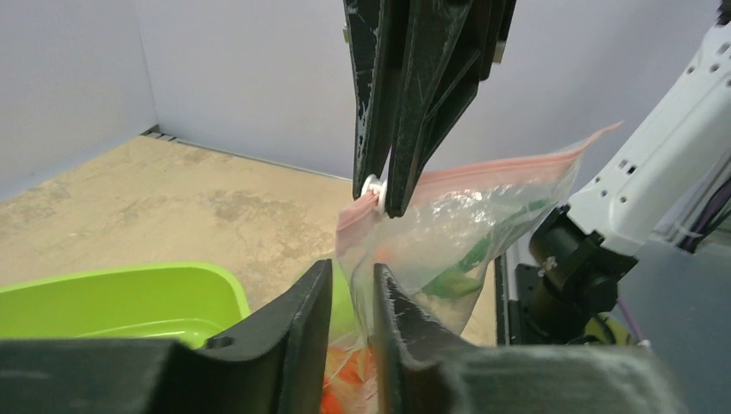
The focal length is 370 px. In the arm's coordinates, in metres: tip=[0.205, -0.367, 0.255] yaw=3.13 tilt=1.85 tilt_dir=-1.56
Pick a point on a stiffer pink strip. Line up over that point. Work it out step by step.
Stiffer pink strip: pixel (501, 171)
Where the gripper would land: (351, 270)
Gap right in the picture: about 0.070 m
Gap up in the picture: about 0.052 m
Picture right, in the arm's axes = (cos(yaw), sin(yaw)) = (cos(3.13), sin(3.13)) = (-1.000, 0.012)
Picture up, in the arm's axes = (-sin(yaw), cos(yaw)) = (-0.012, -1.000)
Move = gap right * picture right + gap up * picture up = 0.070 * (-1.000, 0.012) + 0.052 * (-0.012, -1.000) = (-0.071, -0.051) m
Target = tip + move = (0.205, -0.367) + (-0.071, -0.051) = (0.134, -0.418) m
Distance to move = sqrt((-0.071)^2 + (-0.051)^2) = 0.087 m
Already lined up (within 0.02 m)? 0.087 >= 0.02, so no
